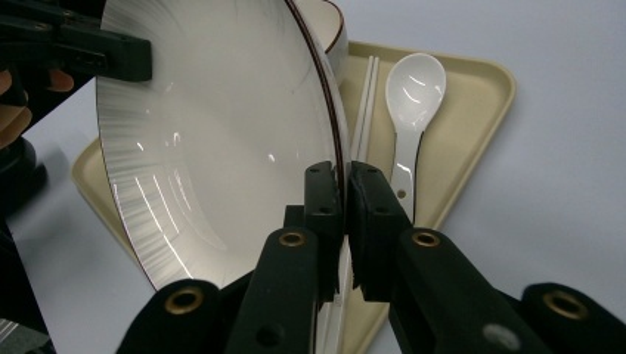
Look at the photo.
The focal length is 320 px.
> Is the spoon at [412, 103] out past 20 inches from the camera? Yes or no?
No
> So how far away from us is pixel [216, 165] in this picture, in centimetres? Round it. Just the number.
20
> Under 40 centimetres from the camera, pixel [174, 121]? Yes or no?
Yes
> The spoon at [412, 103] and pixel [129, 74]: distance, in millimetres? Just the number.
218
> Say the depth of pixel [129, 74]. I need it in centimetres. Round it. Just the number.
20
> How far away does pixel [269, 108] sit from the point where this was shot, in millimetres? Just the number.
167
